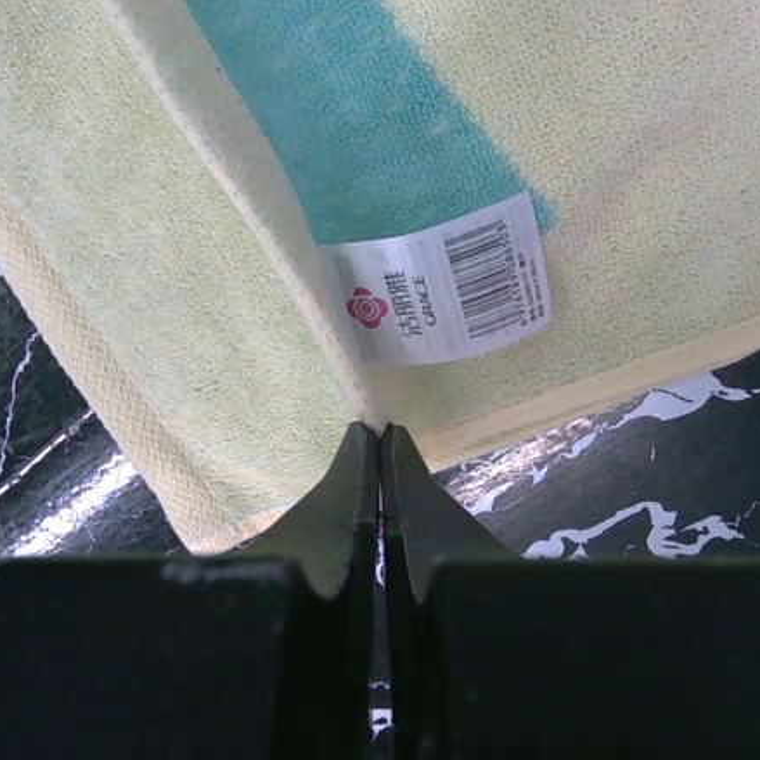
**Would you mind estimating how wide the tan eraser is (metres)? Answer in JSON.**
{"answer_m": null}

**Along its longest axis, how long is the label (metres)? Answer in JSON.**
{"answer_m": 0.045}

